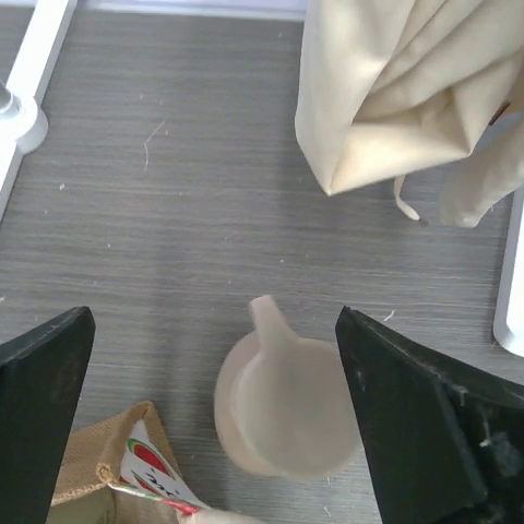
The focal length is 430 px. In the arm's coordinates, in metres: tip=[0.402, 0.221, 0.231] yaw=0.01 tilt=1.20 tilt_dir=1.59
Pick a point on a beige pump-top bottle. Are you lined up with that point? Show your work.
Beige pump-top bottle: at (290, 407)
Where the gripper would land, going straight down: (224, 372)
Offset right in the image ≈ 0.027 m
Offset up in the image ≈ -0.029 m
Image right, in the arm's axes = (cos(yaw), sin(yaw)) = (cos(0.01), sin(0.01)) = (1.000, 0.010)
Image up, in the arm's axes = (-sin(yaw), cos(yaw)) = (-0.010, 1.000)
Move = offset right × image right + offset up × image up = 0.027 × (1.000, 0.010) + (-0.029) × (-0.010, 1.000) = (0.027, -0.029) m
Target = tip + move = (0.402, 0.221) + (0.027, -0.029) = (0.429, 0.192) m
Length of the move = √(0.027² + (-0.029)²) = 0.040 m
Lined up (within 0.02 m)? 0.040 ≥ 0.02, so no
